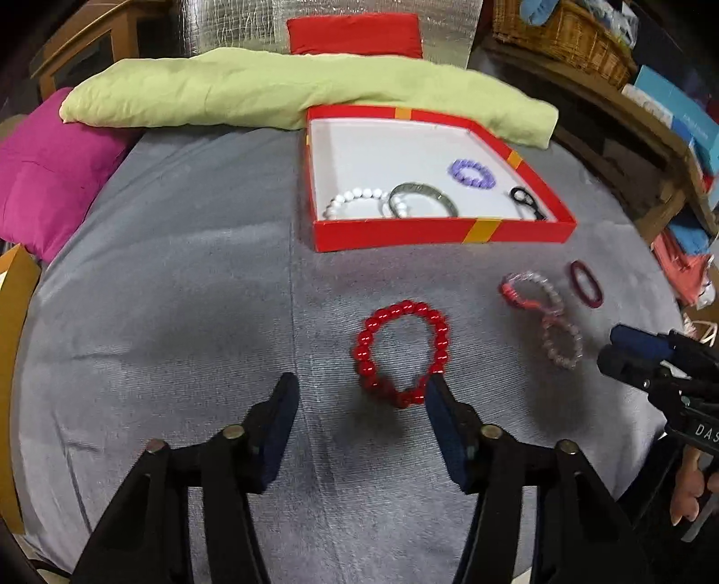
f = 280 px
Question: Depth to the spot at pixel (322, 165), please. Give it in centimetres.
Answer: 25.9 cm.

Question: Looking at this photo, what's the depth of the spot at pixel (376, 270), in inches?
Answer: 7.5 in.

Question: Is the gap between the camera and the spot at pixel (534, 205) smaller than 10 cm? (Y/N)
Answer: N.

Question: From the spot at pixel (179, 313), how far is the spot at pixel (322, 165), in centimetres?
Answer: 20.0 cm.

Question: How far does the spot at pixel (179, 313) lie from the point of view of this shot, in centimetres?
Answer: 16.3 cm.

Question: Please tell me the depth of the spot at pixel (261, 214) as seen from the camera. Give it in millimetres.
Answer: 219 mm.

